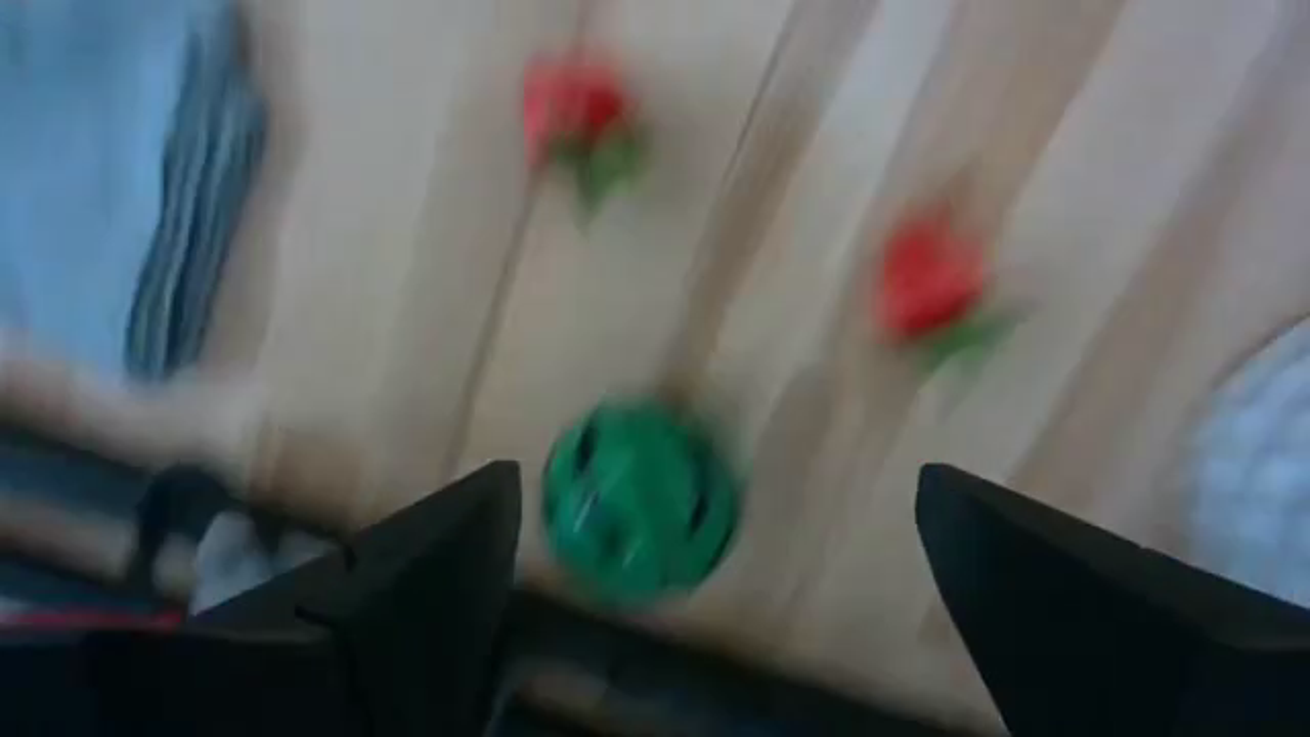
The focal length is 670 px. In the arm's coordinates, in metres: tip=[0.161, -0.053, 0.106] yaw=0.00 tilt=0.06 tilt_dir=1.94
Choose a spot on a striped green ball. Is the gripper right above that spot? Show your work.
Striped green ball: pixel (637, 498)
Going straight down, the gripper lands at: (700, 332)
Error right in the image: about -0.019 m
Error up in the image: about -0.039 m
Image right, in the arm's axes = (cos(yaw), sin(yaw)) = (cos(0.00), sin(0.00)) = (1.000, 0.000)
Image up, in the arm's axes = (-sin(yaw), cos(yaw)) = (0.000, 1.000)
Move = error right * image right + error up * image up = -0.019 * (1.000, 0.000) + (-0.039) * (0.000, 1.000) = (-0.019, -0.039) m
New position = tip + move = (0.161, -0.053) + (-0.019, -0.039) = (0.142, -0.092) m
Distance to move = sqrt((-0.019)^2 + (-0.039)^2) = 0.043 m
Lined up (within 0.02 m)? 0.043 >= 0.02, so no
